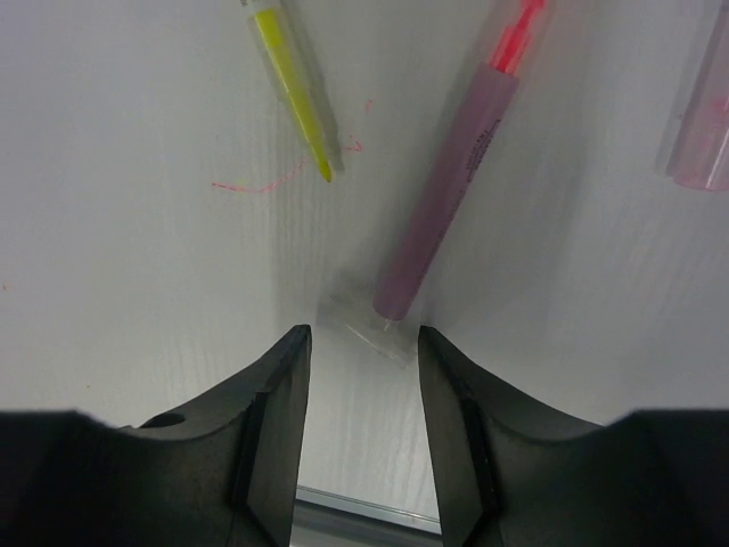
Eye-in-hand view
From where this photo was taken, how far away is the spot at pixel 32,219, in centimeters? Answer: 16.2 cm
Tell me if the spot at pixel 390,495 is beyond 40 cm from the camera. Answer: no
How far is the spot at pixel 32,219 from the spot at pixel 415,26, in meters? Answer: 0.150 m
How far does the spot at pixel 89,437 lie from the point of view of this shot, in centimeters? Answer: 3.7 cm
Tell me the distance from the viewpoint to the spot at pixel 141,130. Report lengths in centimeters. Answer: 13.8 cm
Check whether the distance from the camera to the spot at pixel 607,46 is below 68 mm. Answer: no
